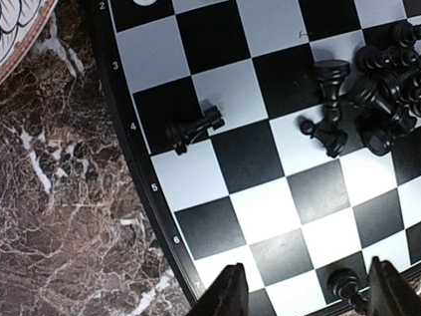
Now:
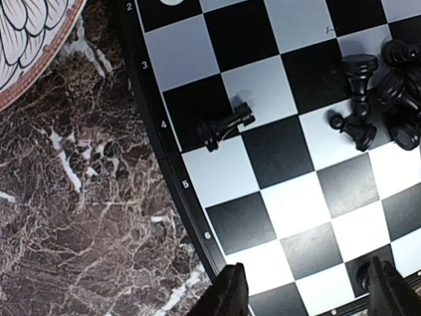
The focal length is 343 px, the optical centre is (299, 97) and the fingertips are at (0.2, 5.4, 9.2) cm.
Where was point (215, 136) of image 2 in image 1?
[184, 139]
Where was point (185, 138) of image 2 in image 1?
[154, 140]
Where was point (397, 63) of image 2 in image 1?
[370, 69]
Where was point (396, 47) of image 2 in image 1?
[369, 53]
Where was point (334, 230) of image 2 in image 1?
[304, 237]
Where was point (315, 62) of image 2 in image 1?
[286, 66]
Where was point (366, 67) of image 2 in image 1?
[339, 72]
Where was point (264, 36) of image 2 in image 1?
[236, 39]
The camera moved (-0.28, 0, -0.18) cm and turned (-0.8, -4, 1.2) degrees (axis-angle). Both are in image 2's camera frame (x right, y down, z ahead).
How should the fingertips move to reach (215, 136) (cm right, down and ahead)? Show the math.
Match in image 1: (184, 139)
Lens distortion: small
Without the rotation = (184, 139) rotated by (0.8, 4, -1.2) degrees = (211, 135)
Disparity in x = 211 - 215 = -4 px, too small to triangulate
Depth by eye ≈ 15.7 cm
Right of the camera = (x - centre x) * depth / focal length = (215 - 299) * 15.7 / 343 = -3.8 cm
Down from the camera = (y - centre y) * depth / focal length = (136 - 97) * 15.7 / 343 = 1.8 cm
Offset = (right, down, depth) - fingertips = (-3.8, 1.8, 15.7) - (0.2, 5.4, 9.2) = (-4.0, -3.6, 6.5) cm
Between the fingers? no
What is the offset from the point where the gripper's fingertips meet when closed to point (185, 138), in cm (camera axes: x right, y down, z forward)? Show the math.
Match in image 1: (154, 140)
Lens distortion: too large to triangulate
Depth by eye ≈ 16.7 cm
Right of the camera ≈ -5.8 cm
Down from the camera ≈ 2.1 cm
Offset = (right, down, depth) - fingertips = (-5.8, 2.1, 16.7) - (0.2, 5.4, 9.2) = (-6.0, -3.3, 7.5) cm
Between the fingers? no
